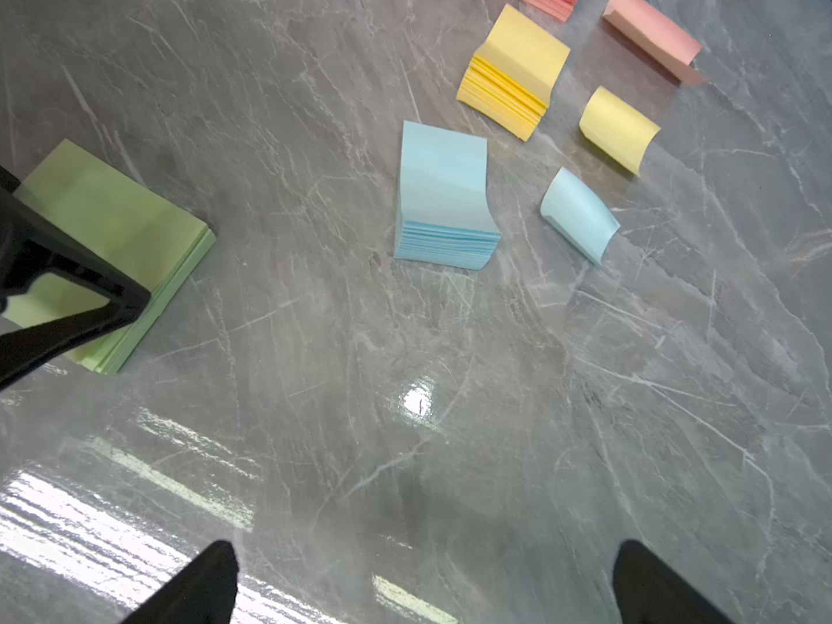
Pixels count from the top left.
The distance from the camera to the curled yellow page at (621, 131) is 10.6 inches.
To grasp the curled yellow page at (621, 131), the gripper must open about 1.4 inches.
